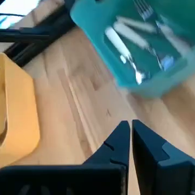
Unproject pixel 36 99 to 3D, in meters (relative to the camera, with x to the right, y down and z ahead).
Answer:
(-0.126, 0.004, 0.381)

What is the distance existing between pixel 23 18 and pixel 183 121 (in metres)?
0.518

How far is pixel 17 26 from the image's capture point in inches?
20.89

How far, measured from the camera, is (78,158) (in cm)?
28.5

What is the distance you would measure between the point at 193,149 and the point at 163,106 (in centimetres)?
6.8

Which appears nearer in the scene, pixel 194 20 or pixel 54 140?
pixel 194 20

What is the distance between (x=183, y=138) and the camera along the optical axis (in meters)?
0.218

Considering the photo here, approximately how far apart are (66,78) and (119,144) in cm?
30.3

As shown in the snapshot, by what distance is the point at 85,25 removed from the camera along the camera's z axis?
30.6cm

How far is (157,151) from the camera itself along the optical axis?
6.4 cm

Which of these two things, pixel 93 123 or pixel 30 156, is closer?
pixel 93 123

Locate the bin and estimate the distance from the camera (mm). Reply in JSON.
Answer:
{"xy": [191, 60], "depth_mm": 188}

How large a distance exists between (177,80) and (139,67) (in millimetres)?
69

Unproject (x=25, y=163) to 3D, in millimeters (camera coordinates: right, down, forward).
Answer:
(-131, 122, 334)

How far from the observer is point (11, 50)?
457mm

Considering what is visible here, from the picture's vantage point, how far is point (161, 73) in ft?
0.597

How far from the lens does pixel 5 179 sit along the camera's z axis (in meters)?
0.037

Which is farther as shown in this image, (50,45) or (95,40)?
(50,45)
